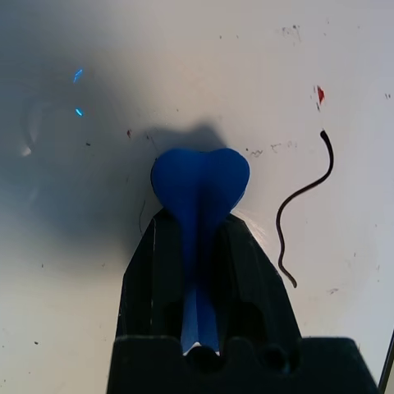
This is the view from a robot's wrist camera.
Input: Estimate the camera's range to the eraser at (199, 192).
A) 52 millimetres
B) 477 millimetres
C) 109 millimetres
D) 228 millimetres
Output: C
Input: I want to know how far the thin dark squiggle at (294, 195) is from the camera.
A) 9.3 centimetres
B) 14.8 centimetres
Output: B
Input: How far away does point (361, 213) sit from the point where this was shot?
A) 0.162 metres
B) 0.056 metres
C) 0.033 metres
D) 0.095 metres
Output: A
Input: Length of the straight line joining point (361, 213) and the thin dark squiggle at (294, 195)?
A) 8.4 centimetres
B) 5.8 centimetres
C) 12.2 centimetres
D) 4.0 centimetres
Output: D
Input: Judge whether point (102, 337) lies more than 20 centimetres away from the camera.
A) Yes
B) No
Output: B
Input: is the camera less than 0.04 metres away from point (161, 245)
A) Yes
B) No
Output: B
